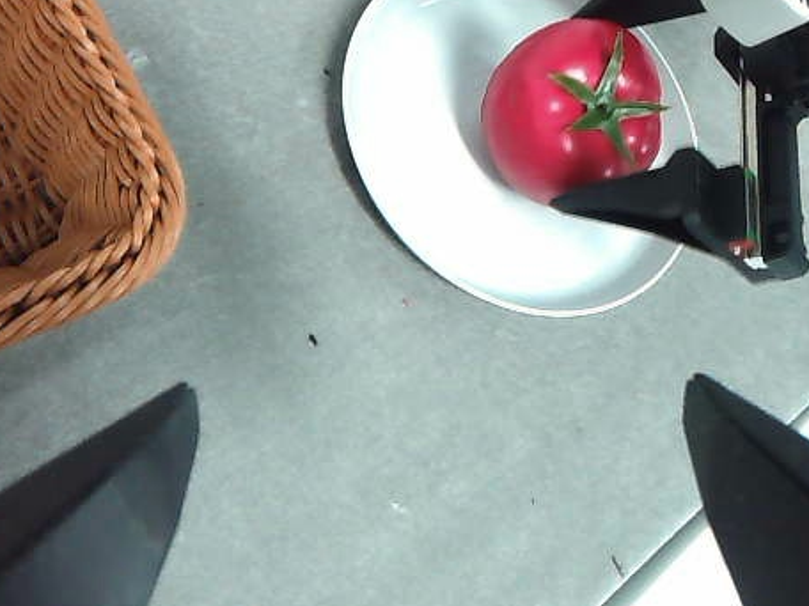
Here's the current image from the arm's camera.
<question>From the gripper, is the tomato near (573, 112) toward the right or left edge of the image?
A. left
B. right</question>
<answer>B.</answer>
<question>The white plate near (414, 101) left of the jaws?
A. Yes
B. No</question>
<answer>A.</answer>
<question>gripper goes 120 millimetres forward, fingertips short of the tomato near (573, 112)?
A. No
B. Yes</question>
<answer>B.</answer>
